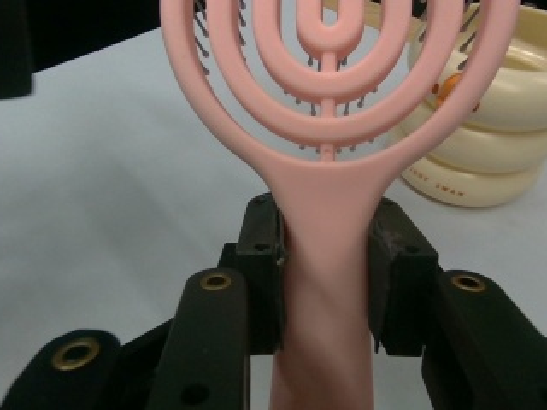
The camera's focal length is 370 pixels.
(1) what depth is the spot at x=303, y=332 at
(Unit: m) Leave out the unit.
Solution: 0.075
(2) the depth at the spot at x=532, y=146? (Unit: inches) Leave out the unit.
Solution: 7.9
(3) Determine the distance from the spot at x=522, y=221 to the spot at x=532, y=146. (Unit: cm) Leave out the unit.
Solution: 6.1
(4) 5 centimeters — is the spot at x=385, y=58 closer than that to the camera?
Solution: no
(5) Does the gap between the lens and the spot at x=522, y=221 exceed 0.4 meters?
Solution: no
